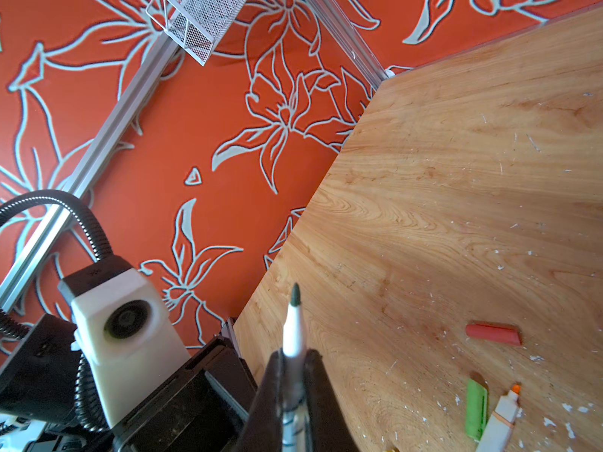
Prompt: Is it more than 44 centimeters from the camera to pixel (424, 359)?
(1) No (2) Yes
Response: (1)

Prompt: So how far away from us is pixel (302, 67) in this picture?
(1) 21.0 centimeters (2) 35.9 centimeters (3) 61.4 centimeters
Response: (3)

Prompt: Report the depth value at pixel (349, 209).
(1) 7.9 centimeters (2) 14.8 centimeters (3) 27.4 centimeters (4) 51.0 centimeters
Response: (4)

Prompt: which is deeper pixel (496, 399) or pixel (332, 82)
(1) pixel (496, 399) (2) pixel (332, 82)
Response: (2)

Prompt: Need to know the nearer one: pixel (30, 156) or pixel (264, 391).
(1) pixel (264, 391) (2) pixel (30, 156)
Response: (1)

